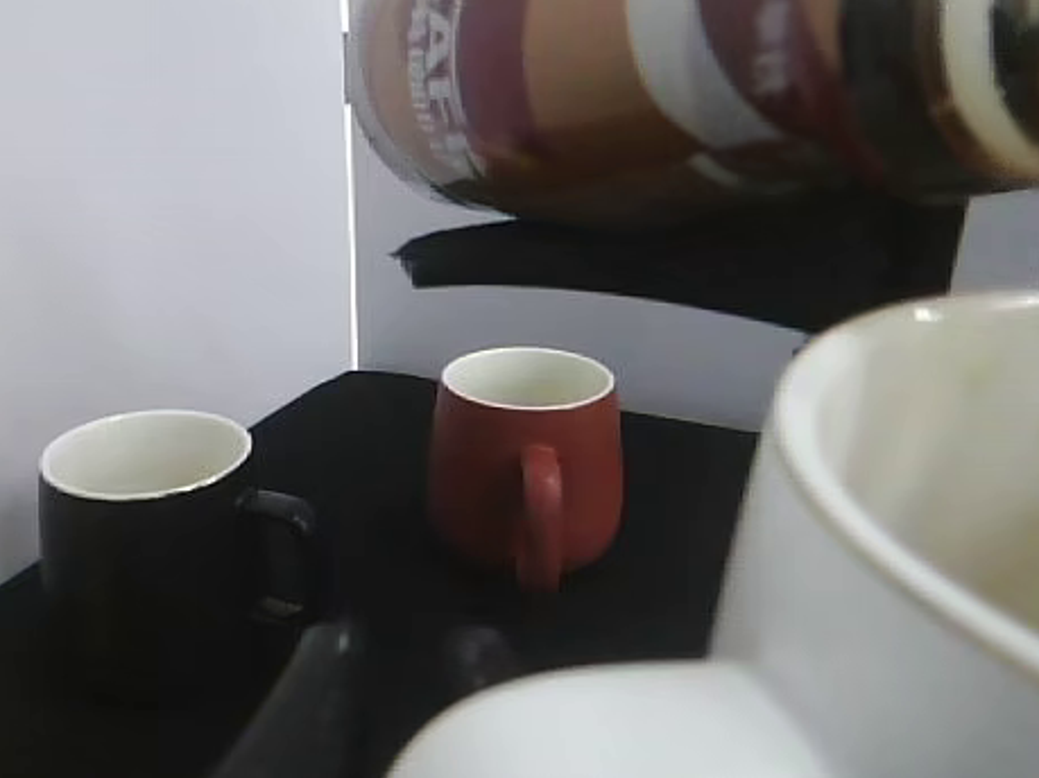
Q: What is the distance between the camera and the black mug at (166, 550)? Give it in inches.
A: 15.7 in
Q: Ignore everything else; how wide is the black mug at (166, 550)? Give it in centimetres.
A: 10.3 cm
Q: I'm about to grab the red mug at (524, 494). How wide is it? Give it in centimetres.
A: 8.4 cm
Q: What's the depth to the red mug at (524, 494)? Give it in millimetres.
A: 455 mm
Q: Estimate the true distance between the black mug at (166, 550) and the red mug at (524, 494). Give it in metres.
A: 0.148 m
